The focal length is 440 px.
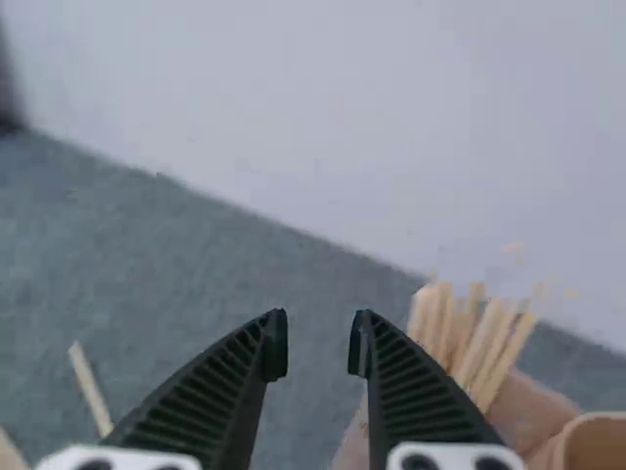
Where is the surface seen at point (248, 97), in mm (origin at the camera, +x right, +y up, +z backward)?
(-72, 134, -428)

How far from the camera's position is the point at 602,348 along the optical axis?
0.44 meters

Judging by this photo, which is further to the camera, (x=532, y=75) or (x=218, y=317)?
(x=218, y=317)

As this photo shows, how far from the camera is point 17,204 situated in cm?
41.9

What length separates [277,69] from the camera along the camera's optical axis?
0.40m

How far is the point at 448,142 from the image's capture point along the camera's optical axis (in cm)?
38.7

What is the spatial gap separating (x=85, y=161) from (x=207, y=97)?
160mm

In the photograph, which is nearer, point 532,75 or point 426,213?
point 532,75

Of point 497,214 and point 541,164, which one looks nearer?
point 541,164

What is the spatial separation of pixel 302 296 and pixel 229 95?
0.21 m

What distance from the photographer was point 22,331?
33.0 centimetres

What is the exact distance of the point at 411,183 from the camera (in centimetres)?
42.4

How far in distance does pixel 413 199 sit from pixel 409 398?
0.36 meters

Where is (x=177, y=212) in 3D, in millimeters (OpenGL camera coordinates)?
(-150, 23, -455)

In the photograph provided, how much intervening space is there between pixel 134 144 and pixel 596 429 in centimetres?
50.9

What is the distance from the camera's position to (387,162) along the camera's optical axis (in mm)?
419

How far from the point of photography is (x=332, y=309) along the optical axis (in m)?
0.41
